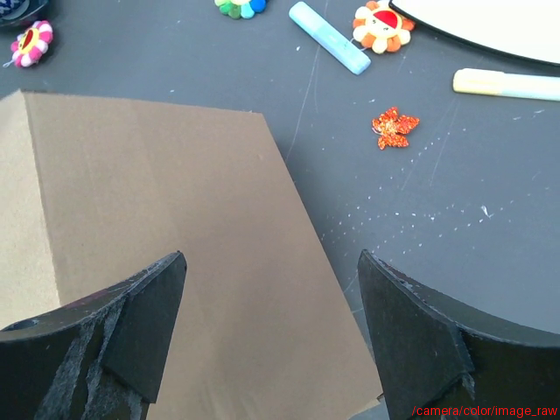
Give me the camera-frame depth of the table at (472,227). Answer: The distance from the camera to the table at (472,227) comes out to 32.0 cm.
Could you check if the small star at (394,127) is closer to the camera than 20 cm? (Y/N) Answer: N
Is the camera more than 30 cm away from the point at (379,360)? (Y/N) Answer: N
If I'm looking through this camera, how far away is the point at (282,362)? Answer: The camera sees the point at (282,362) at a depth of 21.7 cm.
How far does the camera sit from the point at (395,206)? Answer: The camera is separated from the point at (395,206) by 33.6 cm.
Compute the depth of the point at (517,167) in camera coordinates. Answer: The camera is separated from the point at (517,167) by 32.9 cm.
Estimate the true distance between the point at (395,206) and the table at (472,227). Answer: The table at (472,227) lies at a distance from the point at (395,206) of about 7.3 cm.
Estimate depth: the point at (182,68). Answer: The range from the camera to the point at (182,68) is 42.3 cm.
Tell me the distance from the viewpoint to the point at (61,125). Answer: Looking through the camera, the point at (61,125) is about 21.0 cm away.
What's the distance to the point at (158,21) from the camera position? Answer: Measured from the camera, the point at (158,21) is 45.1 cm away.
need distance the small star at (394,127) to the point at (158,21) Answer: The distance separating the small star at (394,127) and the point at (158,21) is roughly 34.0 cm.
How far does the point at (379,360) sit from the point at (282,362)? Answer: Measured point to point, the point at (282,362) and the point at (379,360) are 11.1 cm apart.
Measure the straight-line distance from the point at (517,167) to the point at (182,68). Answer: Measured in 3D, the distance from the point at (517,167) to the point at (182,68) is 38.8 cm.
